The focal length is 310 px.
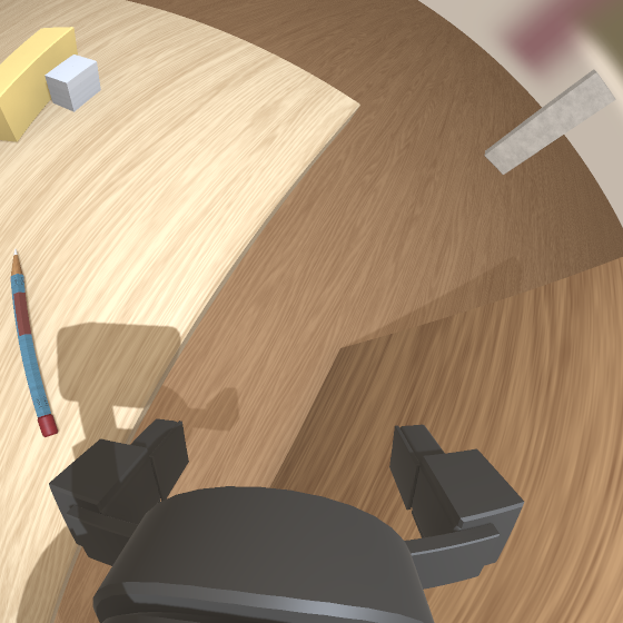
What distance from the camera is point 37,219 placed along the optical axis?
13.5cm

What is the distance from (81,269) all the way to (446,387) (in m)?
0.444

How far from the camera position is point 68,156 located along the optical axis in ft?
0.486

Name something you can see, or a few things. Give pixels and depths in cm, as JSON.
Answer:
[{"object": "block", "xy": [41, 88], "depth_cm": 12.8}, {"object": "pencil", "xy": [29, 352], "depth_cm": 11.5}, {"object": "cube", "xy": [73, 82], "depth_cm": 13.3}]

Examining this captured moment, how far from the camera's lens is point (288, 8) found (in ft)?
4.309

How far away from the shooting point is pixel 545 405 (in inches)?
9.88

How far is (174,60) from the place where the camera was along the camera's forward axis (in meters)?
0.193

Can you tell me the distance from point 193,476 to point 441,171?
1.544 meters

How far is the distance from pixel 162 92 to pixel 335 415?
66.2cm

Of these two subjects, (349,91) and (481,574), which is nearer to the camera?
(481,574)

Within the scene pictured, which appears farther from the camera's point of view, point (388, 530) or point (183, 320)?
point (183, 320)

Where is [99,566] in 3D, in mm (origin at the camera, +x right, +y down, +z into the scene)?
(-574, 691, 510)

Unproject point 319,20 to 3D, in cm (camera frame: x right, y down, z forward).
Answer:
(5.2, -181.6, 136.9)

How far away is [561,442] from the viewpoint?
0.211 m

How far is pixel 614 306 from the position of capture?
21.8cm

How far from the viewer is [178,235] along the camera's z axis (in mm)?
167

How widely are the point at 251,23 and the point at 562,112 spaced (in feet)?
5.561

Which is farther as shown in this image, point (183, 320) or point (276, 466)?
point (276, 466)
